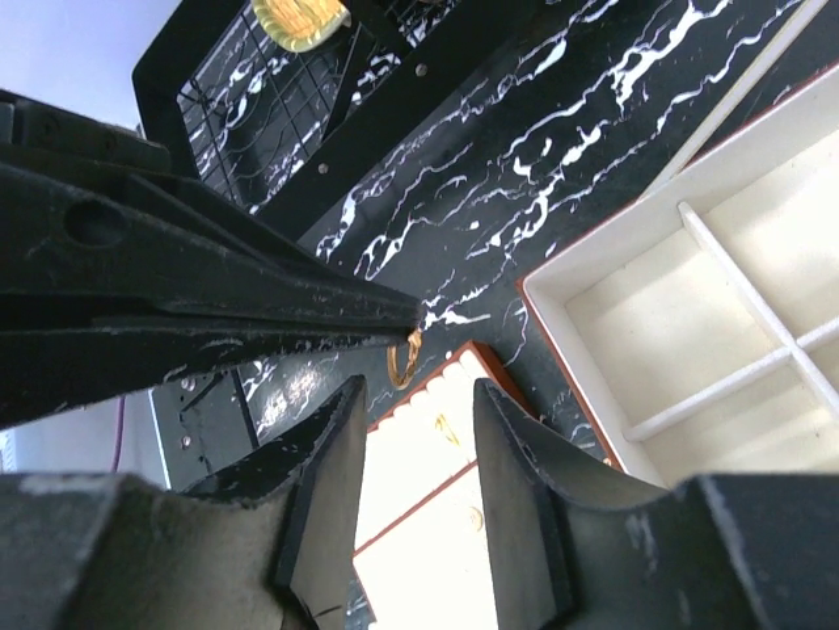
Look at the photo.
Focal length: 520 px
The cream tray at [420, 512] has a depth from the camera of 31.3 cm.
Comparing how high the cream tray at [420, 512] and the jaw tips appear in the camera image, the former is lower.
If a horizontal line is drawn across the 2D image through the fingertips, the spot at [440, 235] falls above it.
